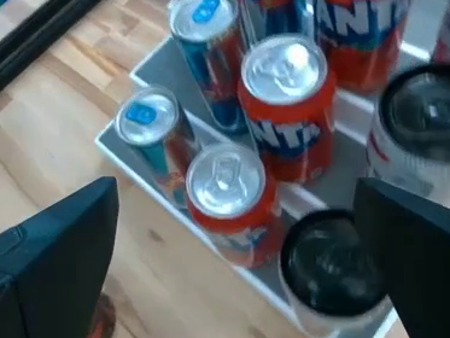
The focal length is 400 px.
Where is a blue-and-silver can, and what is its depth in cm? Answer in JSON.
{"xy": [153, 128], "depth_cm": 28.6}
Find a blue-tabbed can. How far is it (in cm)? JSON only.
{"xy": [204, 15], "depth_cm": 27.9}
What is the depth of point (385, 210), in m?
0.092
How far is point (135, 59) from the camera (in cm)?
57.0
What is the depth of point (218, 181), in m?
0.265
